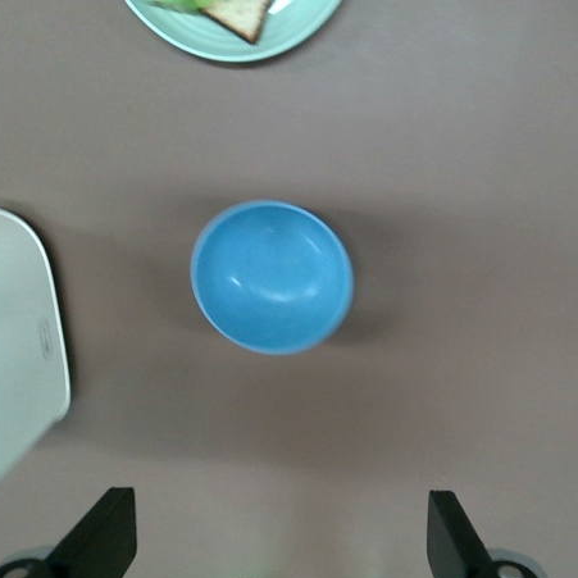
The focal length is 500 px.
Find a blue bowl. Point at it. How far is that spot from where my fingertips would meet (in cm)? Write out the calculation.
Where the fingertips would meet: at (284, 500), depth ≈ 16.4 cm
Blue bowl: at (273, 278), depth ≈ 46.1 cm
Ahead = object depth - fingertip depth = 46.1 - 16.4 = 29.7 cm
Right of the fingertips ≈ -2.8 cm
Down from the fingertips ≈ -9.4 cm
Distance = √(ahead² + right² + down²) = √(29.7² + (-2.8)² + (-9.4)²) = 31.3 cm
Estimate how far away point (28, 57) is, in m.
0.414
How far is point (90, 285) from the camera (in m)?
0.491
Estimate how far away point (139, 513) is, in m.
0.603
